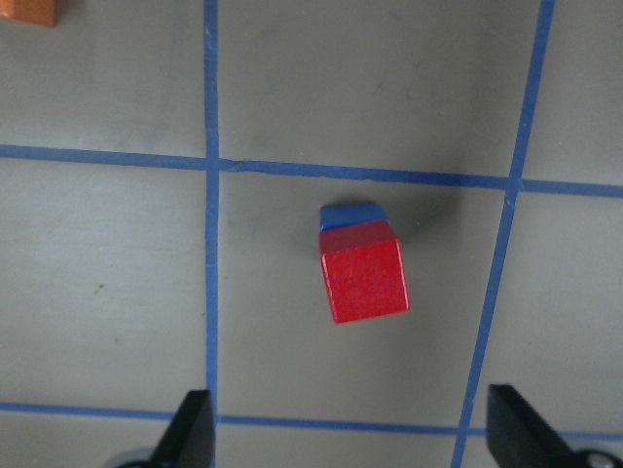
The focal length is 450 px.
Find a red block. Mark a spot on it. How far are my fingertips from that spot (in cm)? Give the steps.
Where the fingertips would meet: pixel (346, 397), depth ≈ 16.0 cm
Red block: pixel (360, 253), depth ≈ 27.6 cm
Forward = object depth − fingertip depth = 27.6 − 16.0 = 11.6 cm
Right of the fingertips ≈ 1.7 cm
Down from the fingertips ≈ -4.5 cm
Distance = √(forward² + right² + down²) = √(11.6² + 1.7² + (-4.5)²) = 12.6 cm
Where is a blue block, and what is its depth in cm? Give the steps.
Location: (343, 214)
Opposite edges: (321, 219), (382, 210)
Apparent size = √((382 − 321)² + (219 − 210)²) = 62 px
Real size ≈ 4.8 cm
Depth = focal length × real size ÷ apparent size = 450 × 4.8 ÷ 62 = 34.8 cm
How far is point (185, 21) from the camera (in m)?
0.323
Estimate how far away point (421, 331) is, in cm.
39.8
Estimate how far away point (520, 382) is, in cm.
41.4
